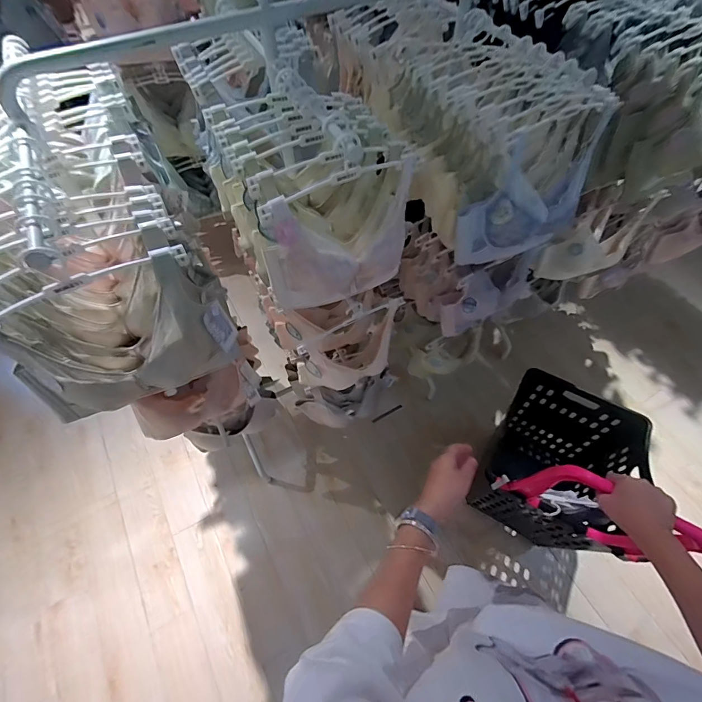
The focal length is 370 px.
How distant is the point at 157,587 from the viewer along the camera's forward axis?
1.289 m

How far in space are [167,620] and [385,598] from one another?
119.6 centimetres

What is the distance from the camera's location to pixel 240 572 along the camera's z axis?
132.8cm

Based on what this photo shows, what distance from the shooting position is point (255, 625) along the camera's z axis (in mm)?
1253

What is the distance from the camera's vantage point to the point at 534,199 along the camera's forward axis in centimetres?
67.7

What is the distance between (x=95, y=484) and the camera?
1477mm

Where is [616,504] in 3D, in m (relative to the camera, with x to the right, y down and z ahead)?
(0.404, 0.235, 0.570)

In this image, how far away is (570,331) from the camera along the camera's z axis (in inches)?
67.68

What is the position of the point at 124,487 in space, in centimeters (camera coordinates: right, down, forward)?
(-88.7, 53.2, 146.4)

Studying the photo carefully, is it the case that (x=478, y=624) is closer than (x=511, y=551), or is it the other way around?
(x=478, y=624)

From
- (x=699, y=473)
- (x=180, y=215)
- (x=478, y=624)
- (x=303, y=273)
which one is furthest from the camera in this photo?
(x=699, y=473)

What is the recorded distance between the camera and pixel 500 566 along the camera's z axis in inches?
51.32

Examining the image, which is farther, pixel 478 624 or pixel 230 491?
pixel 230 491

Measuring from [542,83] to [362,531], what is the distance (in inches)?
54.35

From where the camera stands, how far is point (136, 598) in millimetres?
1275

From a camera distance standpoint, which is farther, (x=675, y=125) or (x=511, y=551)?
(x=511, y=551)

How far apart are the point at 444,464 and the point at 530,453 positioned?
1.038 m

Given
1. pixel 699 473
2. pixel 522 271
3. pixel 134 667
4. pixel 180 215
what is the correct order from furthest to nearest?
pixel 699 473 → pixel 134 667 → pixel 522 271 → pixel 180 215

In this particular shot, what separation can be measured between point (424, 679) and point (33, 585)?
1657mm

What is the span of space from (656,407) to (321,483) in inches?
56.42

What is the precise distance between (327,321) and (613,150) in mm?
741

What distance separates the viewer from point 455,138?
70.5 cm

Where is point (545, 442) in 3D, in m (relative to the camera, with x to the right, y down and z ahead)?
(0.726, 0.342, 1.394)
